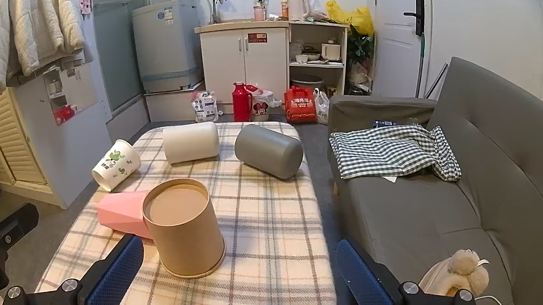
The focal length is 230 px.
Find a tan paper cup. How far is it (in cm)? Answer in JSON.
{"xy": [184, 229], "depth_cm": 21.0}
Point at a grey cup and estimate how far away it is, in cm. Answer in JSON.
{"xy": [268, 151], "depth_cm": 37.2}
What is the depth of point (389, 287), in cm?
6.1
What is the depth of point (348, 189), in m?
0.70
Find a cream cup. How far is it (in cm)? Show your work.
Position in the image: (191, 143)
Opposite edges: (162, 146), (219, 138)
Apparent size = √((219 − 162)² + (146 − 138)²) = 58 px
True size ≈ 10.6 cm
Distance from the camera = focal length × true size ÷ apparent size = 230 × 10.6 ÷ 58 = 42.0 cm
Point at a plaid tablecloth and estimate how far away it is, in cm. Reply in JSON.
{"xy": [260, 274], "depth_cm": 24.9}
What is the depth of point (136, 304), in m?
0.22
